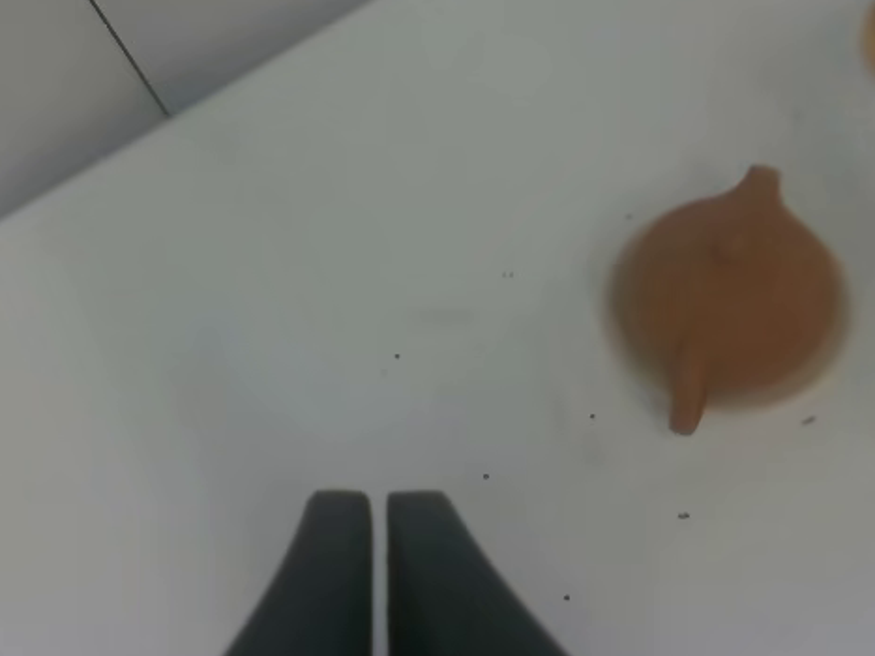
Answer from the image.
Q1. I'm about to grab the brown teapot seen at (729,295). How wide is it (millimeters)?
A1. 100 millimeters

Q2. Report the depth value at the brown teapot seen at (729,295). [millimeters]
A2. 499 millimeters

